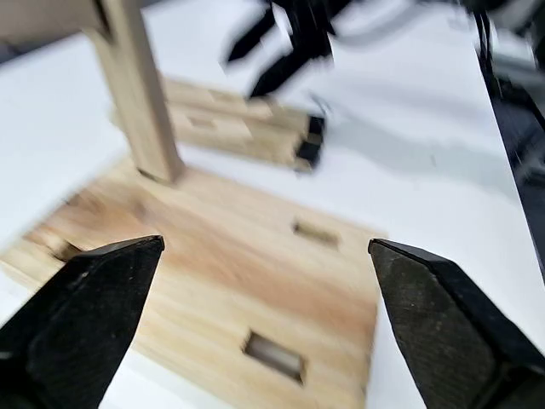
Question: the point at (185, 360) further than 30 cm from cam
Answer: No.

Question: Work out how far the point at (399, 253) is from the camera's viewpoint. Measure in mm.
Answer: 79 mm.

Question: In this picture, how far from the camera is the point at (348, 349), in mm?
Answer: 157 mm.

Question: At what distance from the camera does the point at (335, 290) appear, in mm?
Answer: 182 mm.

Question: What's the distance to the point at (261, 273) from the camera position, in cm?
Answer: 18.5 cm.

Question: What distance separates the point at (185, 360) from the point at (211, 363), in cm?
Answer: 1.6 cm.

